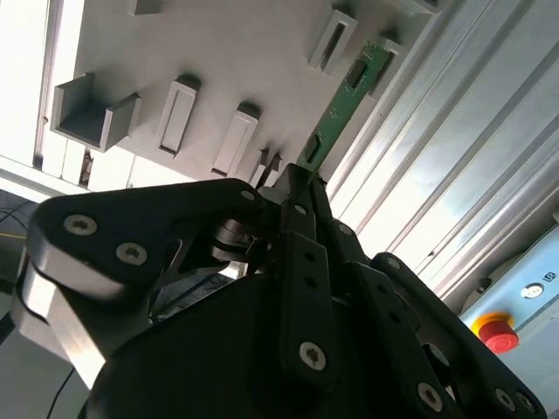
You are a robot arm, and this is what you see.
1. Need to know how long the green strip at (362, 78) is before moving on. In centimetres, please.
6.4
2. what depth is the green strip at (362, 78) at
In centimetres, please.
15.9
